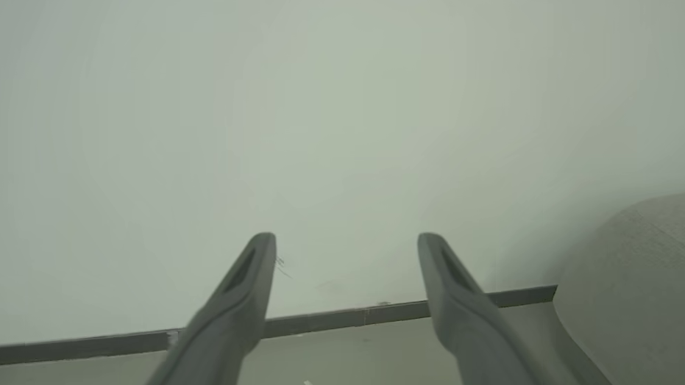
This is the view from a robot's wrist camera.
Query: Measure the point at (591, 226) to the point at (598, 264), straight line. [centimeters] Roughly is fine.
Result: approx. 19 centimeters
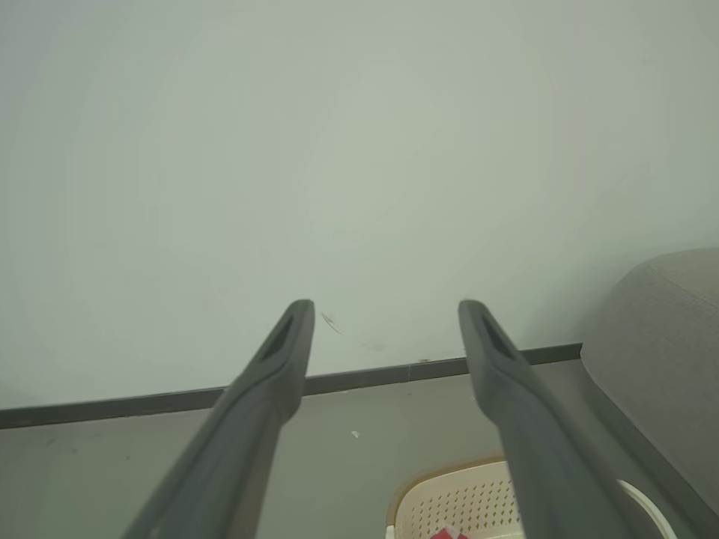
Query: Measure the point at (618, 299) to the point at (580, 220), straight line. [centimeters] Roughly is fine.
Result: approx. 15 centimeters
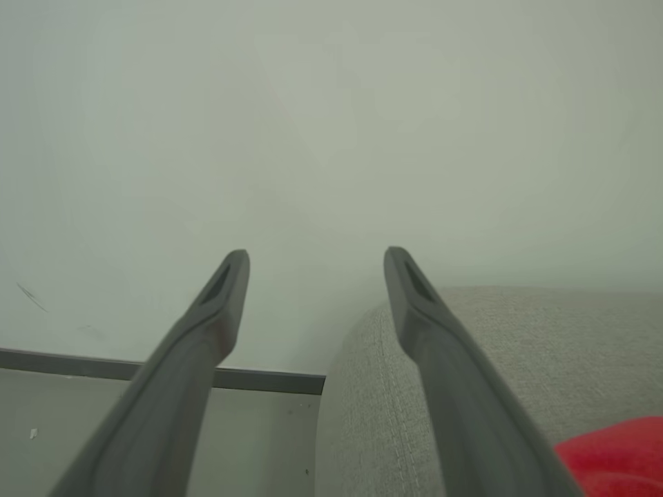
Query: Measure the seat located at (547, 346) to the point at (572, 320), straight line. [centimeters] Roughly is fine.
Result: approx. 4 centimeters
